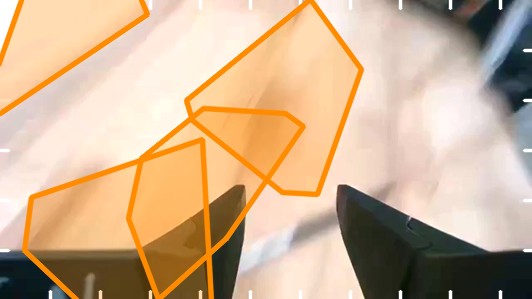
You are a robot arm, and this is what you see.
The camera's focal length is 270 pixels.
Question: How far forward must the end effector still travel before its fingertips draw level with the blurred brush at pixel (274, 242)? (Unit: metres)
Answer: 0.047

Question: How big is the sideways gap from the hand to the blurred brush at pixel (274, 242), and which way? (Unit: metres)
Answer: 0.006 left

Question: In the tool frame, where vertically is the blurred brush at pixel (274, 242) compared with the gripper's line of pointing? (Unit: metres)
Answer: 0.059 down

